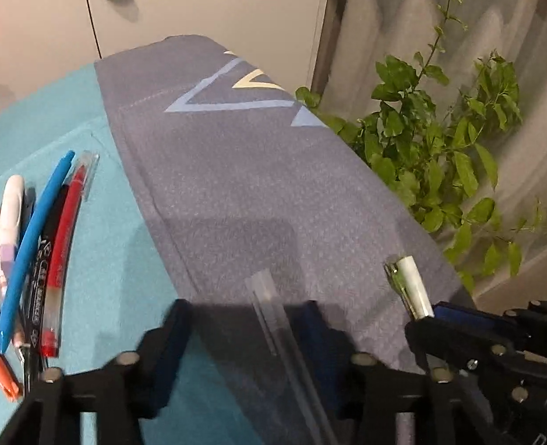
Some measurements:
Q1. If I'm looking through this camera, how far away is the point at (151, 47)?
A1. Its depth is about 29.0 centimetres.

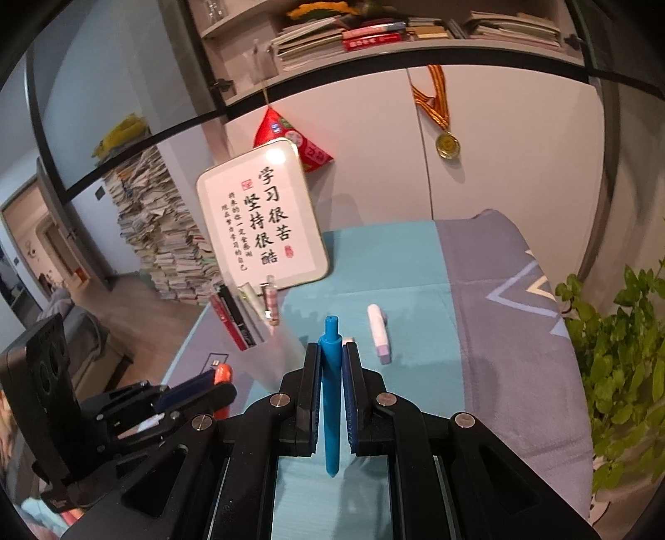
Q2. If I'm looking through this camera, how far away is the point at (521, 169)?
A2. Its depth is about 45.0 centimetres.

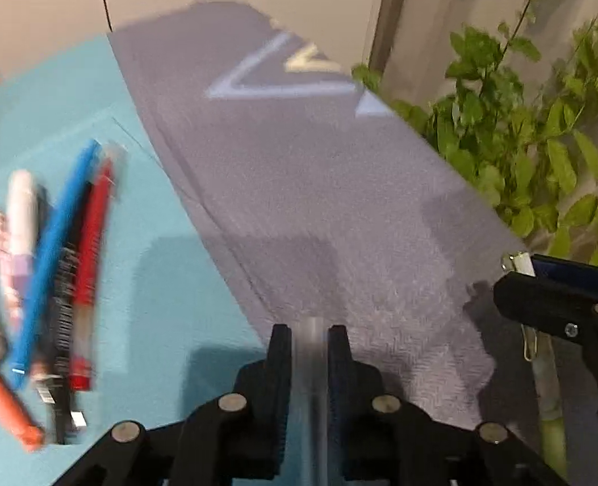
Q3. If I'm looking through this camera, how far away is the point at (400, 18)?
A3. Its depth is about 66.4 centimetres.

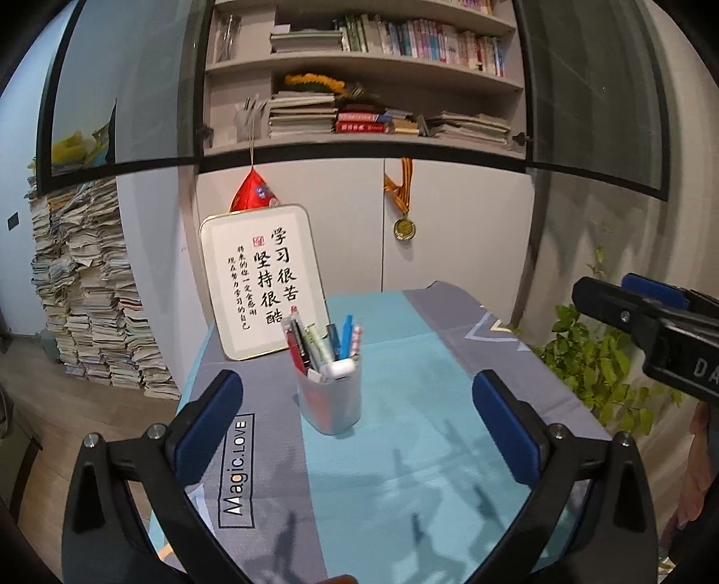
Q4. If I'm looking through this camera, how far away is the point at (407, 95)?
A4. Its depth is about 82.2 centimetres.

